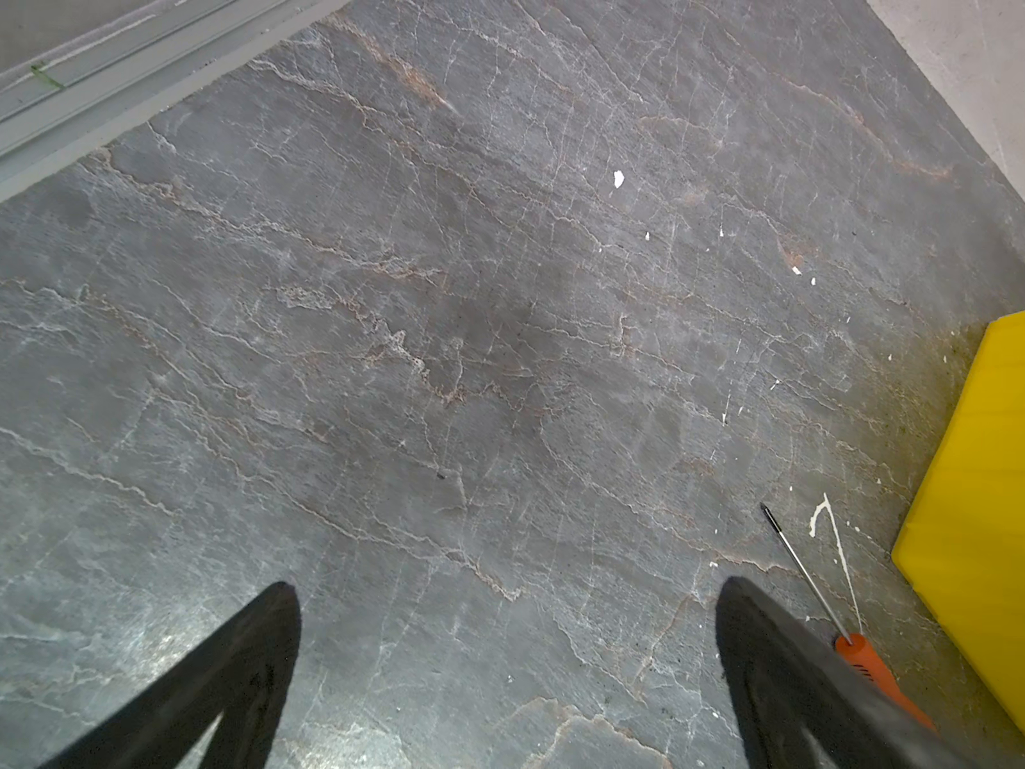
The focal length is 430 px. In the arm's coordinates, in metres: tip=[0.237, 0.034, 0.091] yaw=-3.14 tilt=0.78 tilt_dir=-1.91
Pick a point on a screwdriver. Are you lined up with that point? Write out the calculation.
Screwdriver: pixel (854, 647)
Spot straight below the gripper: (439, 562)
Offset right in the image: about 0.214 m
Offset up in the image: about -0.047 m
Image right, in the arm's axes = (cos(yaw), sin(yaw)) = (cos(-3.14), sin(-3.14)) = (-1.000, -0.002)
Image up, in the arm's axes = (-sin(yaw), cos(yaw)) = (0.002, -1.000)
Move = offset right * image right + offset up * image up = 0.214 * (-1.000, -0.002) + (-0.047) * (0.002, -1.000) = (-0.214, 0.047) m
Target = tip + move = (0.237, 0.034) + (-0.214, 0.047) = (0.023, 0.081) m
Length of the move = sqrt((-0.214)^2 + 0.047^2) = 0.219 m
Lined up (within 0.02 m)? 0.219 >= 0.02, so no
